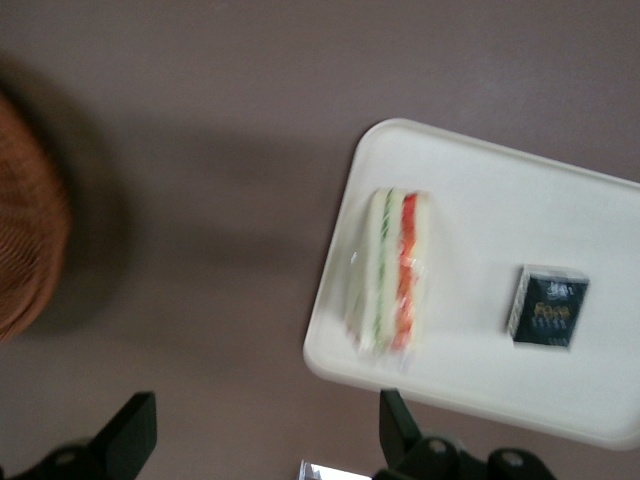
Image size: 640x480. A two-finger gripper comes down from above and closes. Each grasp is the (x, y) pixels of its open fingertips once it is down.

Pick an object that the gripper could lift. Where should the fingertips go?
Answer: [[355, 285], [431, 290]]

